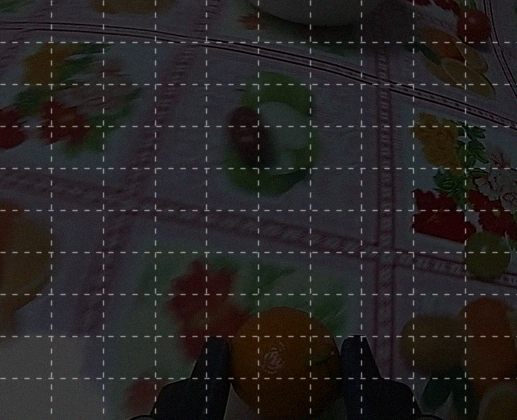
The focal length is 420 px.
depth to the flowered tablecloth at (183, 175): 199 mm.
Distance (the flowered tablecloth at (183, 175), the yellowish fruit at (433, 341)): 134 mm.
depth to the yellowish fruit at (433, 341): 149 mm.
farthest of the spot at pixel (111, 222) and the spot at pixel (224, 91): The spot at pixel (224, 91).
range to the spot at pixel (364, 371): 94 mm.
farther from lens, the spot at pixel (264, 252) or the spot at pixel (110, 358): The spot at pixel (264, 252).
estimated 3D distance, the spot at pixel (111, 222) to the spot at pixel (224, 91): 100 mm.
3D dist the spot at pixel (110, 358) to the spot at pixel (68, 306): 29 mm.
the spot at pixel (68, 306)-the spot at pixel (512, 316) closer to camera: The spot at pixel (68, 306).
